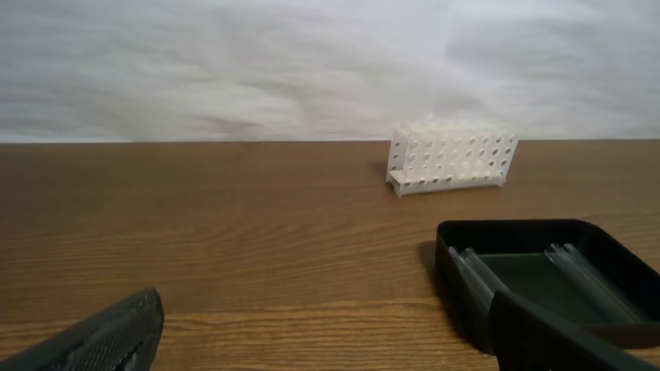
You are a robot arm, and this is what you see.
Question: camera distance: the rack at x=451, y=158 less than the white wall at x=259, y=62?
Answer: Yes.

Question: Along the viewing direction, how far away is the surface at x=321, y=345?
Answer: 27.2 cm.

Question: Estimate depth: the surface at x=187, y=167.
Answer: 52.2 cm.

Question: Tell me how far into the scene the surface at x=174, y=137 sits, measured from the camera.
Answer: 61.0 cm.

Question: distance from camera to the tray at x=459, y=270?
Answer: 29.7 cm.

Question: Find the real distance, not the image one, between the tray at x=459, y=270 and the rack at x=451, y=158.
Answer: 20.6 cm.

